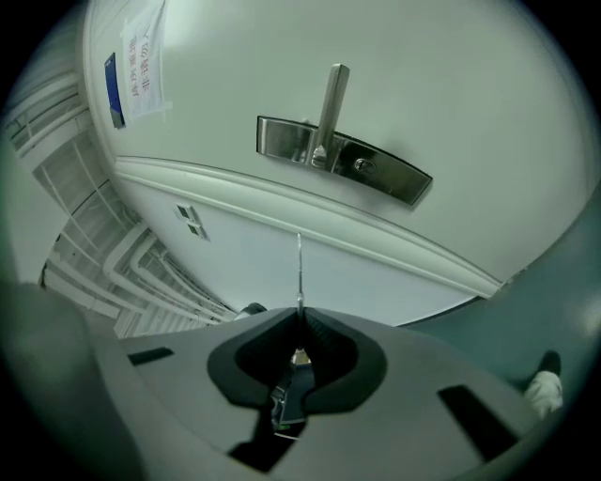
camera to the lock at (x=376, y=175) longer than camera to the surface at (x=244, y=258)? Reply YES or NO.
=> NO
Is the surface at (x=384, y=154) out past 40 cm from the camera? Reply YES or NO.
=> NO
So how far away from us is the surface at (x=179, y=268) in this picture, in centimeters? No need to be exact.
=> Its depth is about 147 cm.
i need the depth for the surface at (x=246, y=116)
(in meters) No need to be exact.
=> Around 0.21 m.
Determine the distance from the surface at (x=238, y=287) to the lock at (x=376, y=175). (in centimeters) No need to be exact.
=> Around 124 cm.
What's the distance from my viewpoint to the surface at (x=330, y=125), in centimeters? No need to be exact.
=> 15 cm from the camera.
